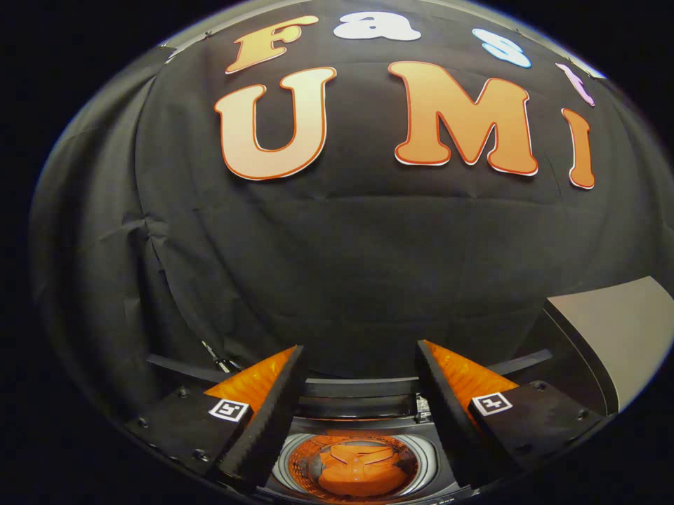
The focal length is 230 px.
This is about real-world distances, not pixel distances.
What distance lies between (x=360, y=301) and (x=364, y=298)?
0.045 ft

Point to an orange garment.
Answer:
[357, 471]

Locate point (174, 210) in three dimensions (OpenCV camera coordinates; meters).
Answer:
(-0.492, -0.143, 0.533)

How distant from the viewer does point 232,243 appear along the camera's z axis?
581 millimetres

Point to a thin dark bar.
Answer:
(174, 365)

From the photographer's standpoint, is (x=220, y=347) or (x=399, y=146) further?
(x=220, y=347)

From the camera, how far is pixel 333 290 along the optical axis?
0.584 meters

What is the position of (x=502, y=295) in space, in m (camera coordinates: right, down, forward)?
(0.464, 0.141, 0.504)

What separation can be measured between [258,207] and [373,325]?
1.563ft

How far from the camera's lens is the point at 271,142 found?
0.456 meters

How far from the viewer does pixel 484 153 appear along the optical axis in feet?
1.278

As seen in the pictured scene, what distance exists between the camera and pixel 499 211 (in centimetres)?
43.4

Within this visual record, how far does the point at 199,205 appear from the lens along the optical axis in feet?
1.802

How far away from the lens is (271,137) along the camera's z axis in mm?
451

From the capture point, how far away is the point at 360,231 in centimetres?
51.3

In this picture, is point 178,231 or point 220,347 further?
point 220,347

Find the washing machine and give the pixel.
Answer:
(297, 468)

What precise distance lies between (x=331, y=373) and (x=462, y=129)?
3.108ft

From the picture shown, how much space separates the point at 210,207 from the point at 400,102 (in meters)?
0.569

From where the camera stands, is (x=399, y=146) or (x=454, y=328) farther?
(x=454, y=328)
